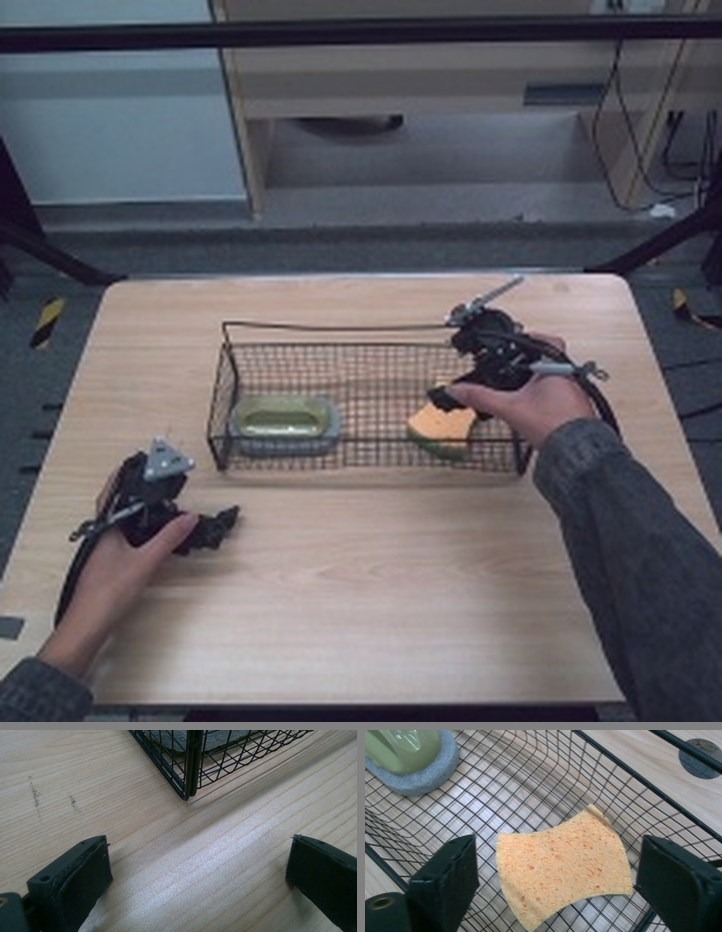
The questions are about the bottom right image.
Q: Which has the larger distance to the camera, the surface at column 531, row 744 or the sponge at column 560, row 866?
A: the surface at column 531, row 744
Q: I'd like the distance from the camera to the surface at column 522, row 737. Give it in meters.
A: around 0.246 m
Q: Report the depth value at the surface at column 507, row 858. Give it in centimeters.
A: around 17.9 cm
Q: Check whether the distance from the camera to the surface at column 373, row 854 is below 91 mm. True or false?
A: false
